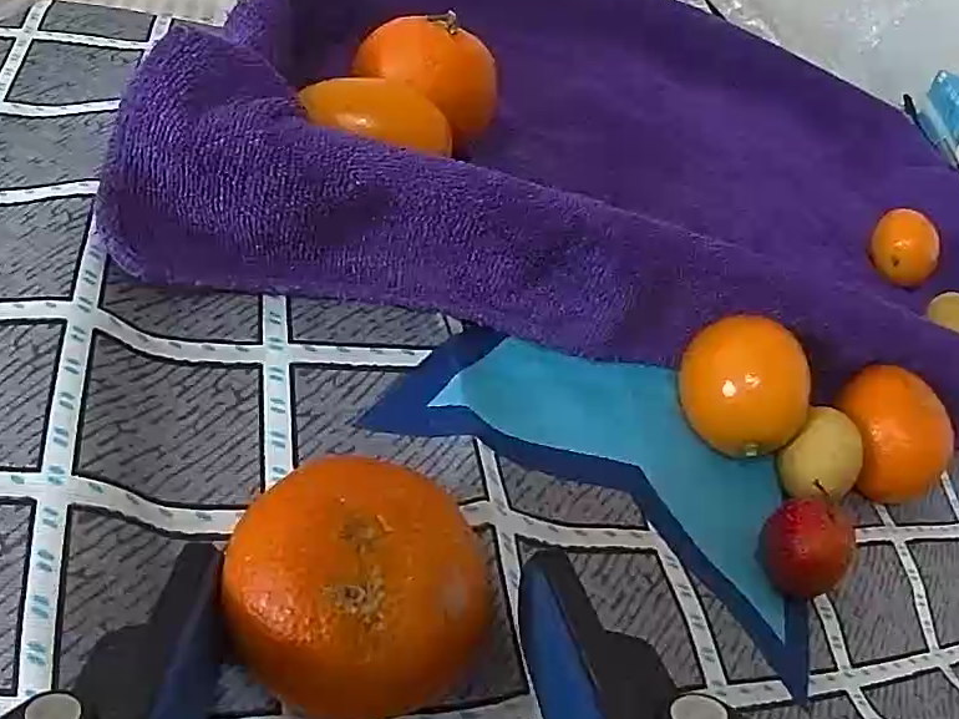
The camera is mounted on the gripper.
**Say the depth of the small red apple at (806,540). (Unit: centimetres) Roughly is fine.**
Roughly 14 centimetres

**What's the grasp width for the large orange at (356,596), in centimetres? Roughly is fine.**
Roughly 4 centimetres

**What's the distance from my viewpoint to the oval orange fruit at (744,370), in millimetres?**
Roughly 163 millimetres

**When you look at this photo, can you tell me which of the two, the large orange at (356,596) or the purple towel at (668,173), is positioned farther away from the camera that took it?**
The purple towel

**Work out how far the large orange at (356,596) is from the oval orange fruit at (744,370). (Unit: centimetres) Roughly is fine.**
Roughly 11 centimetres

